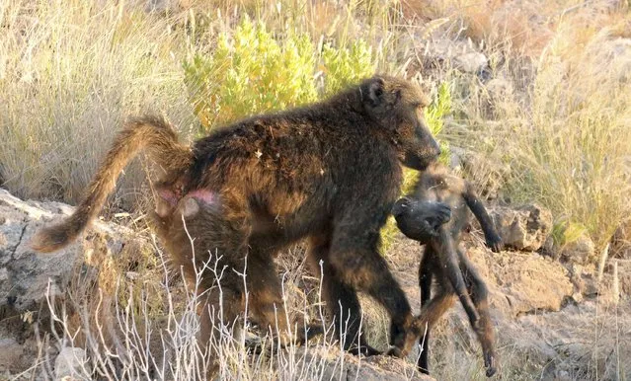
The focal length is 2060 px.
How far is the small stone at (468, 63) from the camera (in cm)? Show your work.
Endpoints: (454, 64), (487, 59)
Real size ≈ 34.0 cm
Size in pixels = √((487 - 454)² + (64 - 59)²) = 33 px
Distance from the camera = focal length · real size / size in pixels = 2060 · 34.0 / 33 = 2122.4 cm
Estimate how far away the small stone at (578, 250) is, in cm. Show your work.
Endpoints: (561, 251), (595, 251)
Real size ≈ 25.4 cm
Size in pixels = 595 - 561 = 34 px
Distance from the camera = focal length · real size / size in pixels = 2060 · 25.4 / 34 = 1538.9 cm
